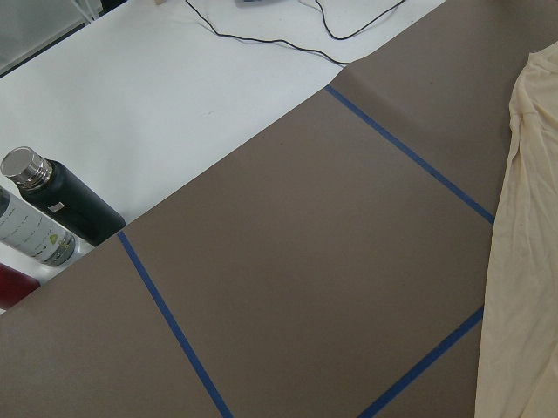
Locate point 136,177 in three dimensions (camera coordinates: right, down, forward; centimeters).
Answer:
(-27.6, -6.6, 78.2)

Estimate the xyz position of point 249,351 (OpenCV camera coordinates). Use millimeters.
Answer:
(-36, 170, 493)

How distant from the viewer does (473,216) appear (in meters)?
0.523

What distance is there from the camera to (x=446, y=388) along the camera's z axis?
17.26 inches

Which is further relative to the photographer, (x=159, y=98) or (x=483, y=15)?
(x=159, y=98)

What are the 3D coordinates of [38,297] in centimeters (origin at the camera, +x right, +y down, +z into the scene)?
(-34.3, 12.3, 57.7)

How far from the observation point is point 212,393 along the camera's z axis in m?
0.478

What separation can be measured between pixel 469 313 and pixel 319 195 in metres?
0.241

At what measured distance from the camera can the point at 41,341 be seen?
1.786ft

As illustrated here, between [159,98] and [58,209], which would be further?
[159,98]

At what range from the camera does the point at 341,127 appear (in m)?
0.625

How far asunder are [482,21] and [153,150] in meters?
0.637

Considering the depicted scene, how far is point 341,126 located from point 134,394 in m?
0.466

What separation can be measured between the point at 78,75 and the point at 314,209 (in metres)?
0.726

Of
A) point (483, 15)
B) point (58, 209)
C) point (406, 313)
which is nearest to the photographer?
point (406, 313)

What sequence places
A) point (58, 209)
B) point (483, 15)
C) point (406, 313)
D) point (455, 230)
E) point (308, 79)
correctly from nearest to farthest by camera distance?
1. point (406, 313)
2. point (455, 230)
3. point (58, 209)
4. point (483, 15)
5. point (308, 79)

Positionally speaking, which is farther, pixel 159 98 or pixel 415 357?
pixel 159 98

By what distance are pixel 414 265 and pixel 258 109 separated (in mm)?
459

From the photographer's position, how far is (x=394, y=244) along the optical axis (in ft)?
1.721

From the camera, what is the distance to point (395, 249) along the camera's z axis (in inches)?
20.49

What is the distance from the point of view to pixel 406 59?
2.189ft

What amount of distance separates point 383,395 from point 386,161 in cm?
31.0

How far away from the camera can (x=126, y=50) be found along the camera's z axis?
3.178ft
